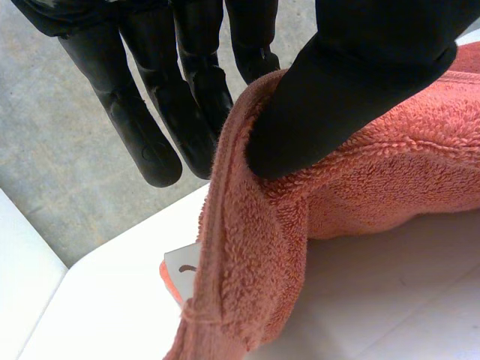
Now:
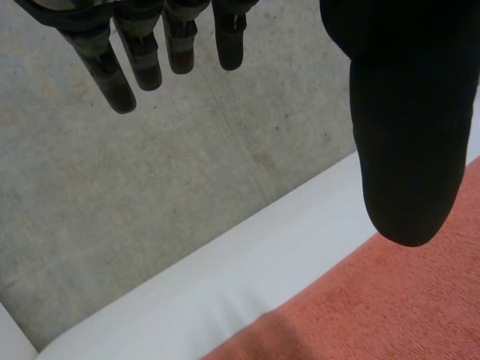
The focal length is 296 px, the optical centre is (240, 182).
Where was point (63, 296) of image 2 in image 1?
[85, 221]
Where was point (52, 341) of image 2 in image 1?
[79, 259]
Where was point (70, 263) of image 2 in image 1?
[90, 191]
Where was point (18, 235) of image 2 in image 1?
[39, 163]
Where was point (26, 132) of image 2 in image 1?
[37, 59]
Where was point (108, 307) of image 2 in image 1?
[127, 232]
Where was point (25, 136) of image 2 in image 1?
[37, 64]
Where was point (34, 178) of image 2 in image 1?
[50, 107]
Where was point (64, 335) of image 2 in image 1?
[89, 255]
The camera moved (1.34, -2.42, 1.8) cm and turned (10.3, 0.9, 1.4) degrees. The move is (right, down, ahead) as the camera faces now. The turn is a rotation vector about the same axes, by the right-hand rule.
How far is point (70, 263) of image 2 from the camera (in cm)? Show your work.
Match in image 1: (90, 191)
Lens distortion: small
Without the rotation = (90, 191) rotated by (-10.3, -0.9, -1.4) degrees = (81, 249)
Shift in y = 249 - 263 = -14 px
Pixels from centre = 249 - 182 = 67 px
Depth = (focal length * move down - pixels from centre * move ahead) / shift = (296 * (-2.42) - 67 * 1.8) / (-14) = (-716.32 - 120.6) / (-14) = -836.92 / (-14) = 59.8 cm
